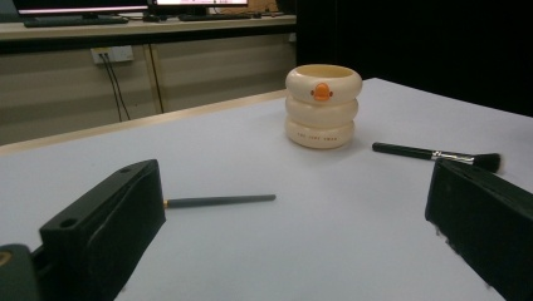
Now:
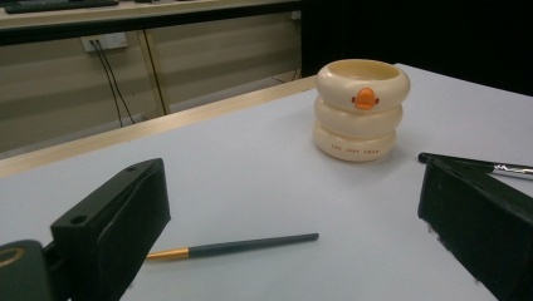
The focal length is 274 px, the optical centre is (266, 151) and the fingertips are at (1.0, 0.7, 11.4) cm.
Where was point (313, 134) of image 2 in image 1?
[285, 127]
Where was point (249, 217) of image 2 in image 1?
[222, 183]
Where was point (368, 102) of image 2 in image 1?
[324, 94]
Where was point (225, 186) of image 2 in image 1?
[207, 162]
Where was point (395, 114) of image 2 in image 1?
[351, 107]
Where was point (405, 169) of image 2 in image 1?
[359, 155]
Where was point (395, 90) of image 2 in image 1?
[348, 86]
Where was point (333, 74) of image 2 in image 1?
[300, 74]
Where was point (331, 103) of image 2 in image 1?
[298, 98]
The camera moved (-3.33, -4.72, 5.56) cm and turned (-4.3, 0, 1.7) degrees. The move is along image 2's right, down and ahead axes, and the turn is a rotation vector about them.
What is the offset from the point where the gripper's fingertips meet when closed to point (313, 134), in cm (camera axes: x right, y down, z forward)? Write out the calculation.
Match in image 1: (285, 127)
Lens distortion: small
Without the rotation = (285, 127) rotated by (4.3, 0, -1.7) degrees = (284, 106)
Disparity in x = 284 - 313 = -29 px
Pixels from centre = 284 - 266 = 18 px
Depth = (focal length · move right - pixels from centre · move ahead) / disparity = (274 · (-3.33) - 18 · 5.56) / (-29) = (-912.42 - 100.08) / (-29) = -1012.5 / (-29) = 34.9 cm
Right of the camera = (x - centre x) · depth / focal length = (313 - 266) · 34.9 / 274 = 6.0 cm
Down from the camera = (y - centre y) · depth / focal length = (134 - 151) · 34.9 / 274 = -2.2 cm
Offset = (right, down, depth) - fingertips = (6.0, -2.2, 34.9) - (1.0, 0.7, 11.4) = (5.0, -2.9, 23.5) cm
If I closed now, would that point be between the fingertips? no
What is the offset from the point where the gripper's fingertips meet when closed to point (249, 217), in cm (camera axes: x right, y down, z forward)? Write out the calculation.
Match in image 1: (222, 183)
Lens distortion: small
Without the rotation = (222, 183) rotated by (4.3, 0, -1.7) degrees = (223, 164)
Disparity in y = 164 - 217 = -53 px
Pixels from centre = 164 - 151 = 13 px
Depth = (focal length · move down - pixels from centre · move ahead) / disparity = (274 · (-4.72) - 13 · 5.56) / (-53) = (-1293.28 - 72.28) / (-53) = -1365.56 / (-53) = 25.8 cm
Right of the camera = (x - centre x) · depth / focal length = (249 - 266) · 25.8 / 274 = -1.6 cm
Down from the camera = (y - centre y) · depth / focal length = (217 - 151) · 25.8 / 274 = 6.2 cm
Offset = (right, down, depth) - fingertips = (-1.6, 6.2, 25.8) - (1.0, 0.7, 11.4) = (-2.6, 5.5, 14.4) cm
If I closed now, would that point be between the fingertips? no
